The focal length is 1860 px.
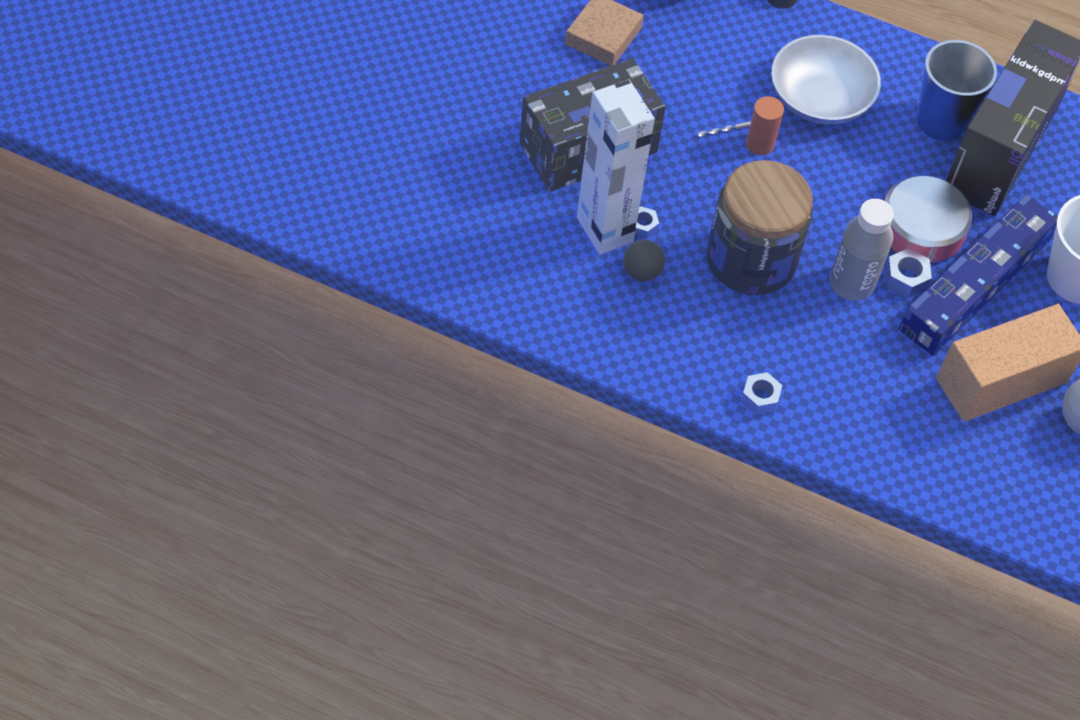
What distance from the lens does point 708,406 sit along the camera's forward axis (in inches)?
66.69

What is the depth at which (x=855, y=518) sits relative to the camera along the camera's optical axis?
7.642 feet

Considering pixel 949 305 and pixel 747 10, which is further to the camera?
pixel 747 10

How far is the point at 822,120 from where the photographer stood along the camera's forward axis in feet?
6.04

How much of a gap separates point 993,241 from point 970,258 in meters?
0.03

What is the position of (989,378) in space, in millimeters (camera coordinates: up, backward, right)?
(-17, -1651, 400)

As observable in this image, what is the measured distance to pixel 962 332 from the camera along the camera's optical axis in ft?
5.75

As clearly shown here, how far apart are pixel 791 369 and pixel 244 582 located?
825 millimetres

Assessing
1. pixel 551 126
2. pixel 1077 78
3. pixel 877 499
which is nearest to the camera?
pixel 877 499

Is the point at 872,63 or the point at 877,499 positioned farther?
the point at 872,63

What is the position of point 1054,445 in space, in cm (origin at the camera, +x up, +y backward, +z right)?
(-7.8, -169.3, 46.9)

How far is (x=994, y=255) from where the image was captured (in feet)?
5.76

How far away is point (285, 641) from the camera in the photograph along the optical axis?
2.20 metres

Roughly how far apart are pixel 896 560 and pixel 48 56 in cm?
117.2

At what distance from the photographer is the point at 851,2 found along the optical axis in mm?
2786

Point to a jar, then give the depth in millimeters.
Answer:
[759, 228], 1672 millimeters

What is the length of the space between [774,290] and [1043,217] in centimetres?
27.1

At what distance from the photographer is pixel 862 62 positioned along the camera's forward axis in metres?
1.89
